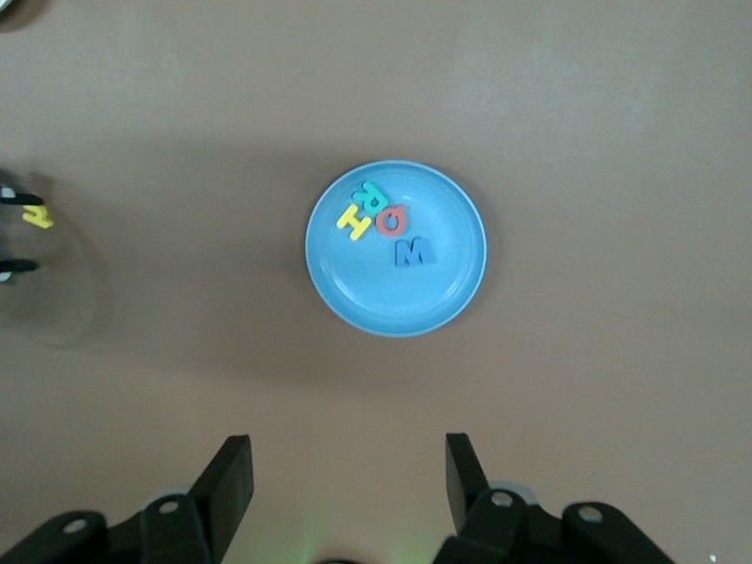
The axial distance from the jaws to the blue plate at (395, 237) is 355mm.
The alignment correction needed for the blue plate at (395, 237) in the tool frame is 33mm to the right and 70mm up.
